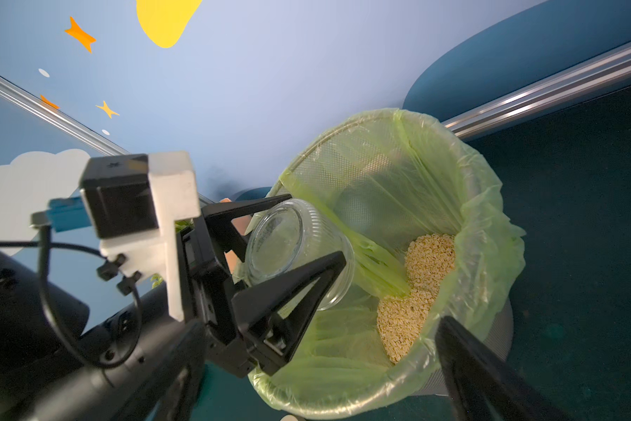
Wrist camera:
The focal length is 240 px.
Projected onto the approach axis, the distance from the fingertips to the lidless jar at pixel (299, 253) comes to 0.09m.
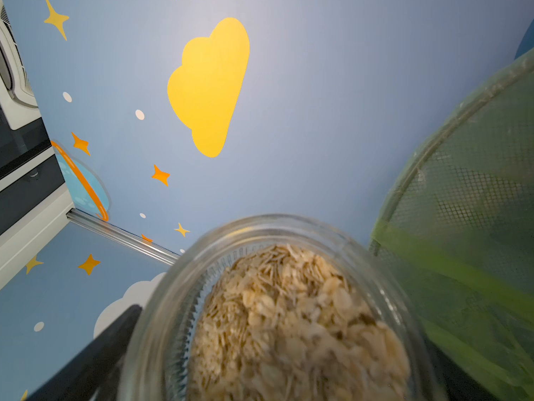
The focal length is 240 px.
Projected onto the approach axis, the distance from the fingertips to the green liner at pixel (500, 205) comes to 0.11m.
